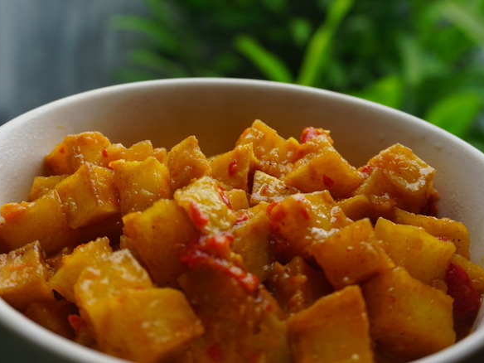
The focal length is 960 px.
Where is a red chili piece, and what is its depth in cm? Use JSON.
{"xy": [462, 292], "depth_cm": 21.8}
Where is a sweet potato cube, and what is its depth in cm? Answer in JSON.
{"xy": [408, 315], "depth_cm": 20.4}
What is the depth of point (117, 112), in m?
0.268
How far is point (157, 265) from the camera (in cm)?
20.8
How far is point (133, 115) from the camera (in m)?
0.271
